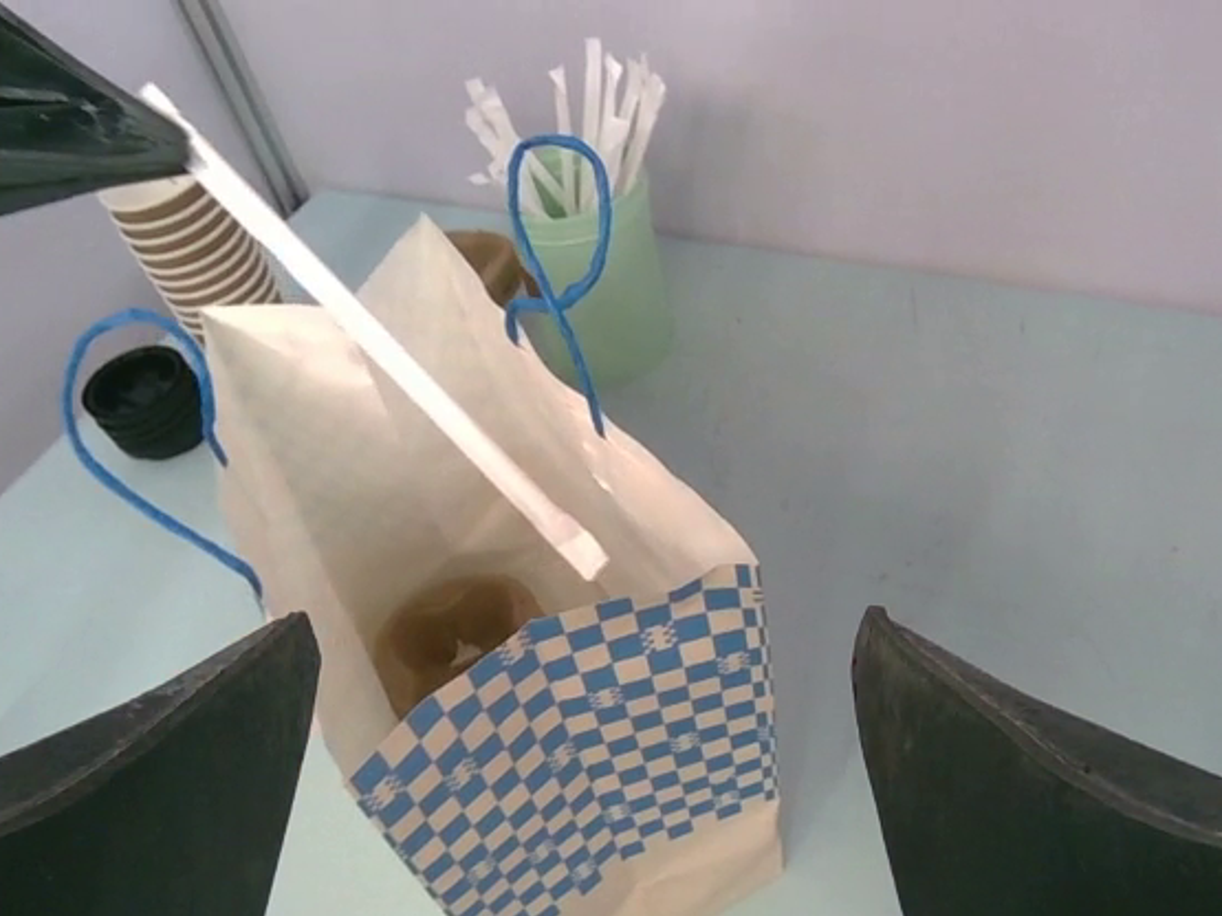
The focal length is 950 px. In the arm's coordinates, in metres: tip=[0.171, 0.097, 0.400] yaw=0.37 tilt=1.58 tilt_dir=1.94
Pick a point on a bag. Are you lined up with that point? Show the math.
Bag: pixel (573, 661)
Going straight down, the gripper lands: below the image
Gap right in the image: about -0.034 m
Gap up in the image: about 0.085 m
Image right, in the arm's axes = (cos(yaw), sin(yaw)) = (cos(0.37), sin(0.37)) = (0.932, 0.362)
Image up, in the arm's axes = (-sin(yaw), cos(yaw)) = (-0.362, 0.932)
Move = gap right * image right + gap up * image up = -0.034 * (0.932, 0.362) + 0.085 * (-0.362, 0.932) = (-0.062, 0.067) m
New position = tip + move = (0.171, 0.097) + (-0.062, 0.067) = (0.109, 0.164) m
Distance to move = sqrt((-0.062)^2 + 0.067^2) = 0.091 m
Lined up (within 0.02 m)? 0.091 >= 0.02, so no
